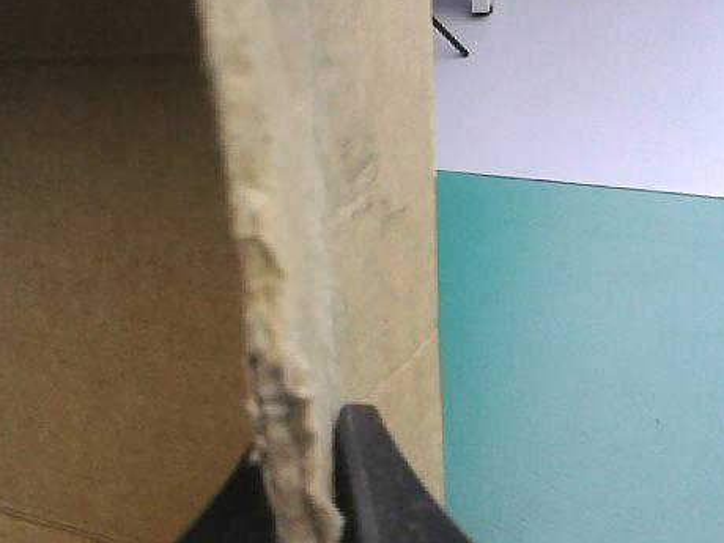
Is the distance from the camera to the point at (716, 342) smaller than the distance from the camera to the point at (542, 225)? Yes or no? Answer: yes
How distant is the point at (463, 430) from the point at (542, 225) in m? Roughly is fine. Answer: About 0.21 m.
What is the depth value of the point at (609, 150) in m? Roughly is fine. Answer: About 1.91 m.
